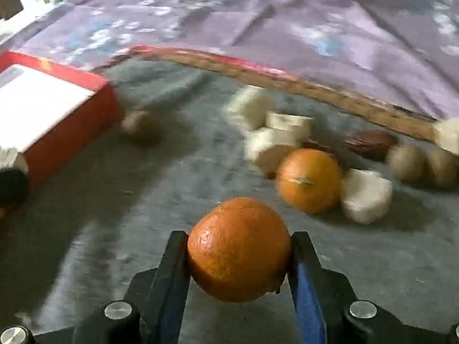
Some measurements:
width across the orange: 3.2 centimeters
